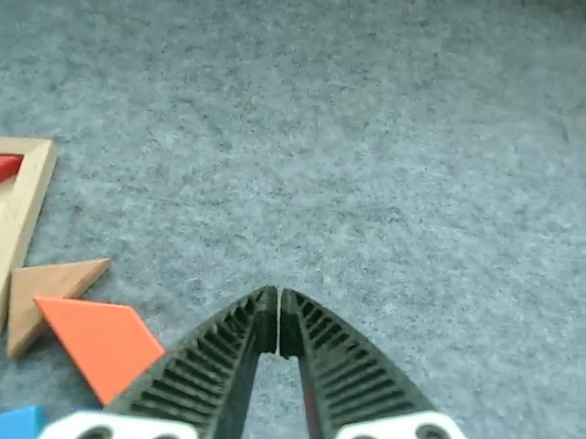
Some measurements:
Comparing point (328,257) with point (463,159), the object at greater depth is point (463,159).
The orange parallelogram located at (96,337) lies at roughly 5.8 inches from the camera.
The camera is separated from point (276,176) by 8.4 inches.
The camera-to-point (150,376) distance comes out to 3.4 inches.
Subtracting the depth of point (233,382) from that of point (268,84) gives 6.2 inches.
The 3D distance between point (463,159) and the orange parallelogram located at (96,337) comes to 8.0 inches.
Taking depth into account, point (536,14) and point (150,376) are 14.8 inches apart.
